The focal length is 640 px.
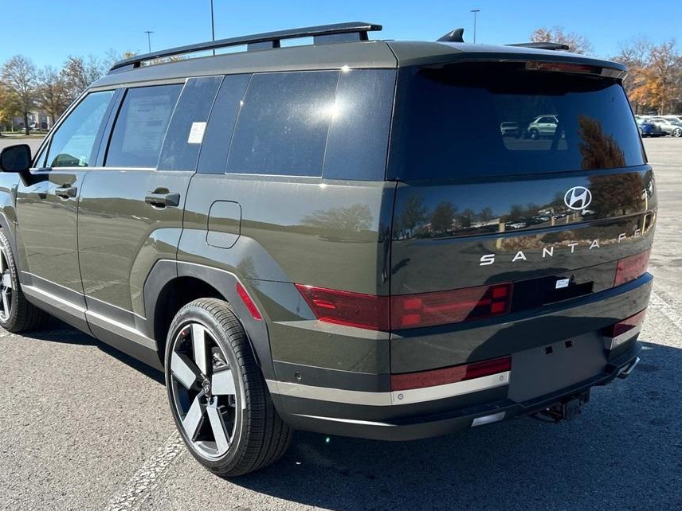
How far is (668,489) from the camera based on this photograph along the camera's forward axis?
116 inches

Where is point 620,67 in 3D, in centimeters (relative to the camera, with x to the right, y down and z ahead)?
(133, -90, 306)

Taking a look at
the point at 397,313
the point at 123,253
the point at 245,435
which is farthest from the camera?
the point at 123,253

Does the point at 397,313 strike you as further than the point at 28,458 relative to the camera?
No

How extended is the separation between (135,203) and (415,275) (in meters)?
1.79

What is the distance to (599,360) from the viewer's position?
298 cm

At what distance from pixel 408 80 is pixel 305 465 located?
1942mm

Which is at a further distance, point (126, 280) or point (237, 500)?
point (126, 280)

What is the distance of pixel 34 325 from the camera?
523 cm

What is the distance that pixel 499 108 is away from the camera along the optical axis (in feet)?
8.44

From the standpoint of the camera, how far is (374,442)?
3461mm

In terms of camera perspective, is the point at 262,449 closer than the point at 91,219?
Yes

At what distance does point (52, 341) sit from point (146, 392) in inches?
57.4

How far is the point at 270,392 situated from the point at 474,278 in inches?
39.2

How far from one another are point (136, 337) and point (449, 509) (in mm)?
1906

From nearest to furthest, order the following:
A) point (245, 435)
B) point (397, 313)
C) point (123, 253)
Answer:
1. point (397, 313)
2. point (245, 435)
3. point (123, 253)

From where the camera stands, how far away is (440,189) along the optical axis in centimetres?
232

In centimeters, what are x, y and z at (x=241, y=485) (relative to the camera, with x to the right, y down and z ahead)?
(-47, 110, 302)

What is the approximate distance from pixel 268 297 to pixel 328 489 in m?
1.03

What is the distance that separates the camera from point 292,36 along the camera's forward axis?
2923 mm

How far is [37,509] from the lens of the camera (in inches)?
111

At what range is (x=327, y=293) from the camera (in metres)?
2.42

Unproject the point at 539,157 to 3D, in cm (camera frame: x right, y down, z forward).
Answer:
(82, -40, 264)
